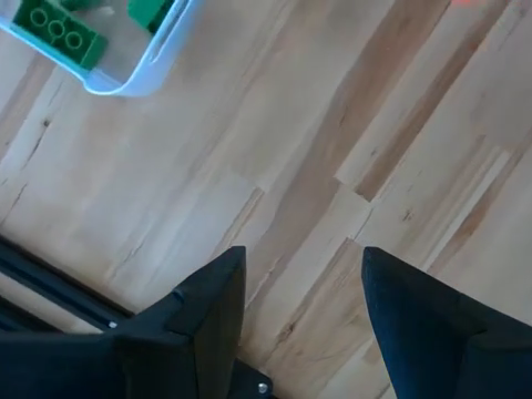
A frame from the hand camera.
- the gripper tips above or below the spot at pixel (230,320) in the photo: Above.
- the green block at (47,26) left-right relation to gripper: Left.
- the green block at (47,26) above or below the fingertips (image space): Above.
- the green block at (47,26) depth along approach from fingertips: 230 mm.
